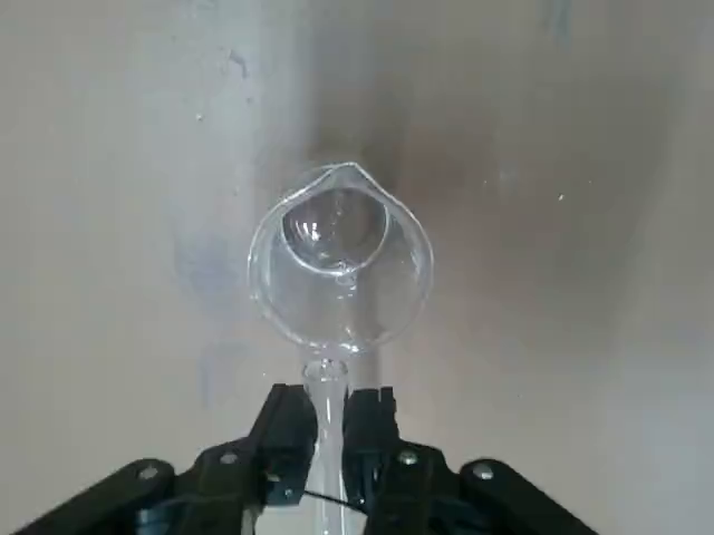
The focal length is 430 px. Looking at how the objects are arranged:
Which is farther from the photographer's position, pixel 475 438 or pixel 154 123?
pixel 475 438

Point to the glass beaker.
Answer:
[340,259]

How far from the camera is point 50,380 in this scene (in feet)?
0.974

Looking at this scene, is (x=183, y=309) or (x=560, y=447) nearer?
(x=183, y=309)

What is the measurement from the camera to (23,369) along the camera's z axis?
29.2cm

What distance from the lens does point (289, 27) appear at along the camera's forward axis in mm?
233

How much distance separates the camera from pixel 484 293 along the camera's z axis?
29.9cm

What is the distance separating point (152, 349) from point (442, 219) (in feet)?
0.704

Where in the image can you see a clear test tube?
(325,392)

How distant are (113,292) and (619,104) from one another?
1.112 feet

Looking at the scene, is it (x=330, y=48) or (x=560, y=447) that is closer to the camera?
(x=330, y=48)

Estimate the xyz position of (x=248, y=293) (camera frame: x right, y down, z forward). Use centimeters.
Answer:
(-7.4, 1.4, 28.5)

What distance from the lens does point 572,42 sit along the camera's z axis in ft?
0.809

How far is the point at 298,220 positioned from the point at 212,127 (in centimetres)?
7.2

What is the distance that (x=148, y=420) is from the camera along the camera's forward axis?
1.032 ft

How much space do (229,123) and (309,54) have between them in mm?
60

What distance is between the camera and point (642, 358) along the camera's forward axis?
329 mm

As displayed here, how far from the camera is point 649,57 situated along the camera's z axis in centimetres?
25.3

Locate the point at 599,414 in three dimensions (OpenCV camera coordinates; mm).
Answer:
(193, 115, 345)
